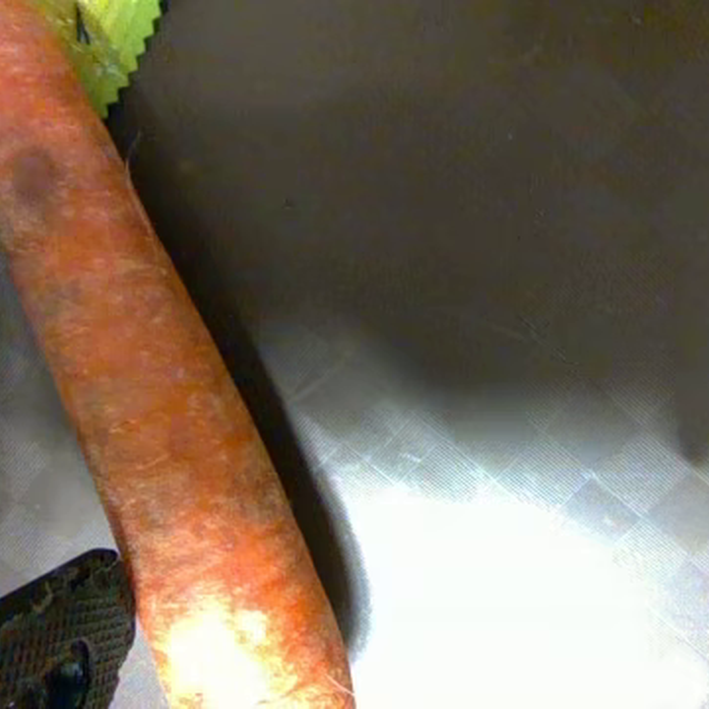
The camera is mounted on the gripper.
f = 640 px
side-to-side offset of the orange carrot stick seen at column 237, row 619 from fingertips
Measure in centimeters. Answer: 2.7 centimeters to the left, roughly.
